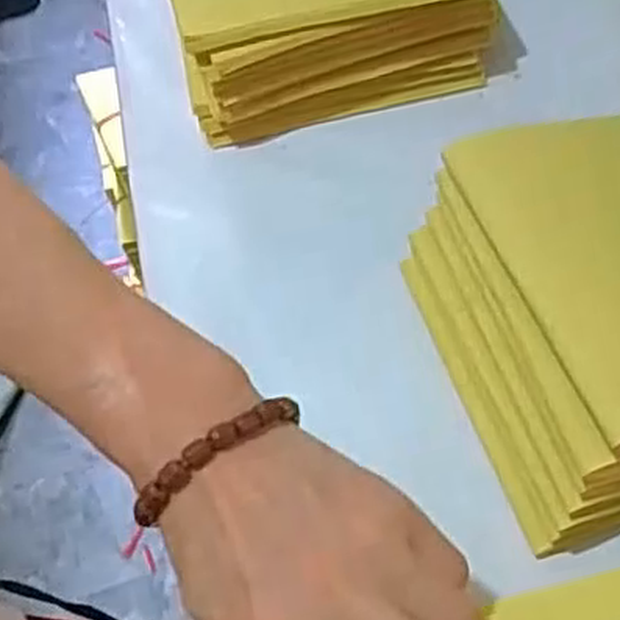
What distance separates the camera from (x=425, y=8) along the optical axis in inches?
19.47

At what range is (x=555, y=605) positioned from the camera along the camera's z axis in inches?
13.05

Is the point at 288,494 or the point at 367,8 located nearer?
the point at 288,494

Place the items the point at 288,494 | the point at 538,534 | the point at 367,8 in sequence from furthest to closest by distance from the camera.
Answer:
the point at 367,8 > the point at 538,534 > the point at 288,494

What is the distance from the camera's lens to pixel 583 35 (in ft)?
2.31

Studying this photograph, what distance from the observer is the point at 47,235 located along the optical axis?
321 millimetres

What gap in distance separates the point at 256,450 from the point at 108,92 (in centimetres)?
82.3

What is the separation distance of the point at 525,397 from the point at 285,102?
219 mm

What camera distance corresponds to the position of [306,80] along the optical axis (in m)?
0.51

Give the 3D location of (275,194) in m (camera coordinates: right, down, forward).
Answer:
(-0.019, -0.066, 0.545)

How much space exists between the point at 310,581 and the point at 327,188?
1.017ft

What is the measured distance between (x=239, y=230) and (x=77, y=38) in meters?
1.48

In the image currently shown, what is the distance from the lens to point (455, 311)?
44.4cm

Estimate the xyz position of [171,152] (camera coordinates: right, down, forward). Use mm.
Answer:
(-78, -89, 539)

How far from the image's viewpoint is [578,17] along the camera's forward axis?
0.70m

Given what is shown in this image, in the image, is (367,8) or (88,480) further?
(88,480)

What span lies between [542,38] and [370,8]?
0.845ft

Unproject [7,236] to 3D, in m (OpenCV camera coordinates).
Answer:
(-0.099, -0.024, 0.319)

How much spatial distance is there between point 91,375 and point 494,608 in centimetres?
16.2

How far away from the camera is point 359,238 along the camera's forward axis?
1.793 feet

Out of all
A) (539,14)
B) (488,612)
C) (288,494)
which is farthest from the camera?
(539,14)

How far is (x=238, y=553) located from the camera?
0.28 meters

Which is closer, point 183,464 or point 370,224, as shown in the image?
point 183,464
